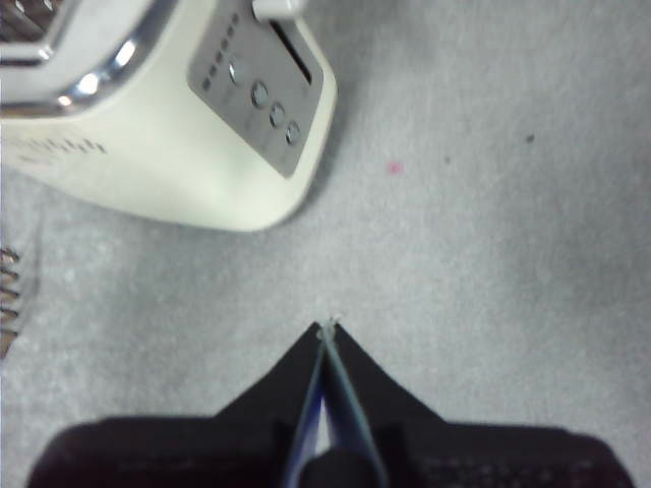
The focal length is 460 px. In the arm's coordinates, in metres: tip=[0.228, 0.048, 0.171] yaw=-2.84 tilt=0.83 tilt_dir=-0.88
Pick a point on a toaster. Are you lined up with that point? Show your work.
Toaster: pixel (170, 111)
Where the gripper would land if lowered vertically: (432, 381)
Offset right in the picture ≈ -0.084 m
Offset up in the picture ≈ 0.105 m
Picture right, in the arm's axes = (cos(yaw), sin(yaw)) = (cos(-2.84), sin(-2.84)) = (-0.955, -0.297)
Picture up, in the arm's axes = (-sin(yaw), cos(yaw)) = (0.297, -0.955)
Move = offset right × picture right + offset up × picture up = -0.084 × (-0.955, -0.297) + 0.105 × (0.297, -0.955) = (0.111, -0.075) m
New position = tip + move = (0.228, 0.048) + (0.111, -0.075) = (0.339, -0.027) m
Distance to move = √(0.111² + (-0.075)²) = 0.134 m
Lined up (within 0.02 m)? 0.134 ≥ 0.02, so no
